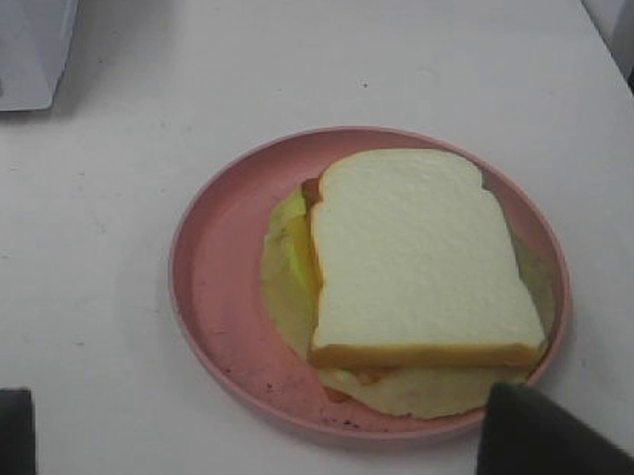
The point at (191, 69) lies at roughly 56.5 cm from the camera.
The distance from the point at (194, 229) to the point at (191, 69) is 18.2 cm.
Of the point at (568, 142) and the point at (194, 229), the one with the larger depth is the point at (568, 142).
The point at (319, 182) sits 41.7 cm from the camera.
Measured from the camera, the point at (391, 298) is 36.8 cm away.
